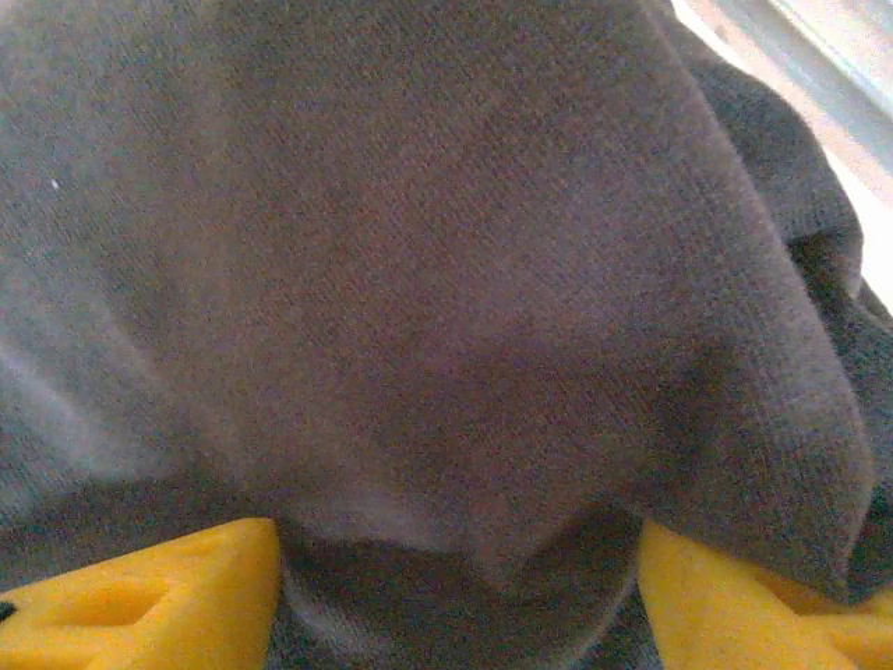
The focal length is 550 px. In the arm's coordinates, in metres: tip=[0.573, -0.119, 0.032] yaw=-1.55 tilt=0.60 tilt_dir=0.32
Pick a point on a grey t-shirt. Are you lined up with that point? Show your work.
Grey t-shirt: at (419, 279)
Where the gripper would land if it went straight down: (458, 544)
Gap right in the picture ≈ 0.000 m
Gap up in the picture ≈ 0.041 m
Picture right, in the arm's axes = (cos(yaw), sin(yaw)) = (cos(-1.55), sin(-1.55)) = (0.021, -1.000)
Picture up, in the arm's axes = (-sin(yaw), cos(yaw)) = (1.000, 0.021)
Move = gap right * picture right + gap up * picture up = 0.000 * (0.021, -1.000) + 0.041 * (1.000, 0.021) = (0.041, 0.001) m
Goal = tip + move = (0.573, -0.119) + (0.041, 0.001) = (0.614, -0.118) m
Length of the move = sqrt(0.041^2 + 0.001^2) = 0.041 m
Lined up (within 0.02 m)? 0.041 >= 0.02, so no
